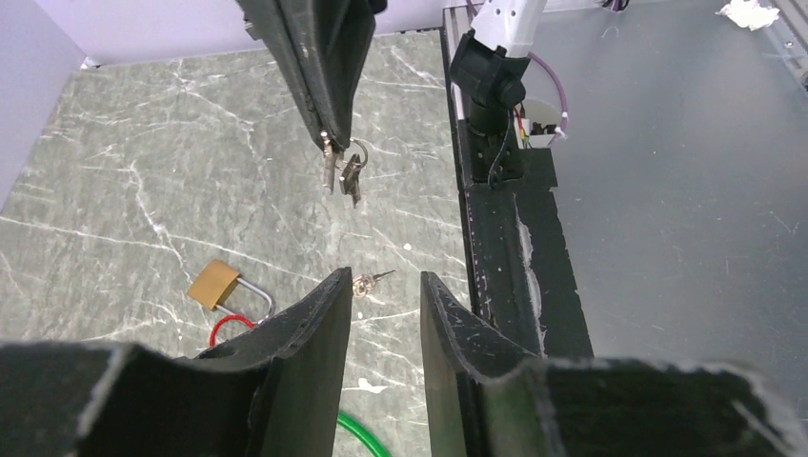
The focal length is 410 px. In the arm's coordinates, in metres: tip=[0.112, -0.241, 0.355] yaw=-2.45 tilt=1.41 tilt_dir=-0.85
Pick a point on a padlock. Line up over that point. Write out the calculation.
Padlock: pixel (213, 284)
Going straight down, the gripper lands at: (435, 404)
Offset right in the image ~ -0.277 m
Offset up in the image ~ 0.139 m
Image right, in the arm's axes = (cos(yaw), sin(yaw)) = (cos(-2.45), sin(-2.45)) = (-0.770, -0.638)
Image up, in the arm's axes = (-sin(yaw), cos(yaw)) = (0.638, -0.770)
Move = offset right * image right + offset up * image up = -0.277 * (-0.770, -0.638) + 0.139 * (0.638, -0.770) = (0.302, 0.070) m
Goal = tip + move = (0.112, -0.241) + (0.302, 0.070) = (0.414, -0.171) m
Distance to move = sqrt(0.302**2 + 0.070**2) = 0.310 m
Lined up before the move (within 0.02 m)? 0.310 >= 0.02, so no
